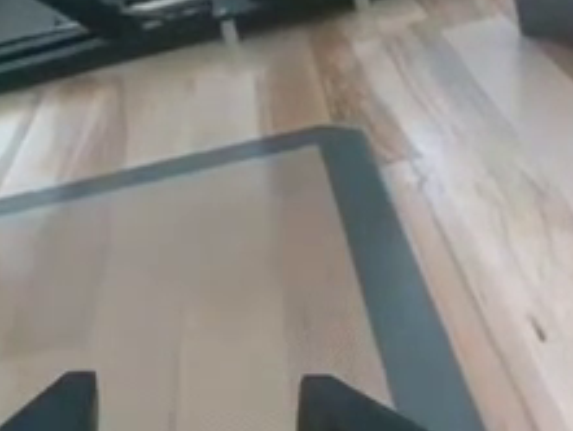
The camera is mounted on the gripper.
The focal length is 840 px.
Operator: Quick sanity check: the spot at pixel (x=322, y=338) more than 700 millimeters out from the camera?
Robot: no
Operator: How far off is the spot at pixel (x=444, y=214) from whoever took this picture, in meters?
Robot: 0.417 meters
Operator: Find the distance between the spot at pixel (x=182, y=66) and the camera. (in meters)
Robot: 0.687 meters
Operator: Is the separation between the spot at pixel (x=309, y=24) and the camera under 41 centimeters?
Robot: no
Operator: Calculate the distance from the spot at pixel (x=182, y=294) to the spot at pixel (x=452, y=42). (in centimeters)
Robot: 30.0 centimeters
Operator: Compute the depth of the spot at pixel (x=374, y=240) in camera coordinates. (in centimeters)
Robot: 40.8 centimeters
